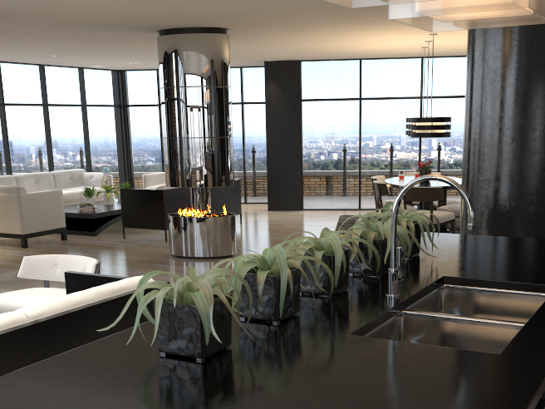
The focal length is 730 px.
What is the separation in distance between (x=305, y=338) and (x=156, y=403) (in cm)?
58

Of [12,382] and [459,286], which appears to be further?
[459,286]

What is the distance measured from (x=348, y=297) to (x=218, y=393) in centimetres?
98

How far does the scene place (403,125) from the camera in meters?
13.8

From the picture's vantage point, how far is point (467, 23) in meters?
3.41

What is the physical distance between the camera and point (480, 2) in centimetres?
285

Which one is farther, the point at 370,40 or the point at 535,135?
the point at 370,40

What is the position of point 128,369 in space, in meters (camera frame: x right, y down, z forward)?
(-0.36, 0.41, 1.79)

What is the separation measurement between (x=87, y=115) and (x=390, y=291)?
13233 millimetres

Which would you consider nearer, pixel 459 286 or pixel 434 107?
pixel 459 286

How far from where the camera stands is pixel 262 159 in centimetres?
1542

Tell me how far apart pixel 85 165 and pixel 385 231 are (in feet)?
41.9

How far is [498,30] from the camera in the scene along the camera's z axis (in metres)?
4.58

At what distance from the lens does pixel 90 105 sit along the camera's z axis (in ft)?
48.8

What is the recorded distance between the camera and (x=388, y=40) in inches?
421

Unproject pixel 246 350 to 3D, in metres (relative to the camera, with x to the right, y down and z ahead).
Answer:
(-0.07, 0.39, 1.92)

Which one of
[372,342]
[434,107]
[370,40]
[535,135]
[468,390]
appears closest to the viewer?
[468,390]

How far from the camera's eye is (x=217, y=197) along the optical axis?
38.5ft

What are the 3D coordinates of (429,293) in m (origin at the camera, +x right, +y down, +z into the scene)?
(0.58, 0.33, 2.67)

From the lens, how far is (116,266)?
29.1 feet

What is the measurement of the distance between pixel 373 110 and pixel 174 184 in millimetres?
5716

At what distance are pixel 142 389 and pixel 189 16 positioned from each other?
6.80 metres

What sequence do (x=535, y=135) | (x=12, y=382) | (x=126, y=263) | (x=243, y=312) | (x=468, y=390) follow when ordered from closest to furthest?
(x=468, y=390), (x=12, y=382), (x=243, y=312), (x=535, y=135), (x=126, y=263)
